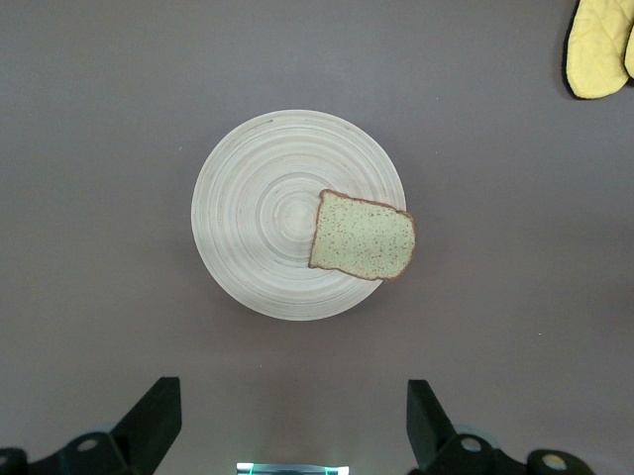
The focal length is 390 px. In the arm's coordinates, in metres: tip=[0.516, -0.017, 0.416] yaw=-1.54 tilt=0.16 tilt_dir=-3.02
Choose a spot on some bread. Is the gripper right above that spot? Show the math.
Bread: at (363, 236)
Going straight down, the gripper lands at: (308, 215)
Gap right in the picture ~ 0.075 m
Gap up in the picture ~ -0.023 m
Picture right, in the arm's axes = (cos(yaw), sin(yaw)) = (cos(-1.54), sin(-1.54)) = (0.031, -1.000)
Picture up, in the arm's axes = (-sin(yaw), cos(yaw)) = (1.000, 0.031)
Move = gap right * picture right + gap up * picture up = 0.075 * (0.031, -1.000) + (-0.023) * (1.000, 0.031) = (-0.021, -0.076) m
Goal = tip + move = (0.516, -0.017) + (-0.021, -0.076) = (0.495, -0.093) m
Distance to move = sqrt((-0.021)**2 + (-0.076)**2) = 0.079 m
Lined up (within 0.02 m)? 0.079 >= 0.02, so no
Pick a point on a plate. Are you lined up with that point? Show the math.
Plate: at (259, 212)
Going straight down, the gripper lands at: (308, 215)
Gap right in the picture ~ -0.073 m
Gap up in the picture ~ 0.007 m
Picture right, in the arm's axes = (cos(yaw), sin(yaw)) = (cos(-1.54), sin(-1.54)) = (0.031, -1.000)
Picture up, in the arm's axes = (-sin(yaw), cos(yaw)) = (1.000, 0.031)
Move = gap right * picture right + gap up * picture up = -0.073 * (0.031, -1.000) + 0.007 * (1.000, 0.031) = (0.005, 0.073) m
Goal = tip + move = (0.516, -0.017) + (0.005, 0.073) = (0.521, 0.056) m
Distance to move = sqrt(0.005**2 + 0.073**2) = 0.073 m
Lined up (within 0.02 m)? 0.073 >= 0.02, so no
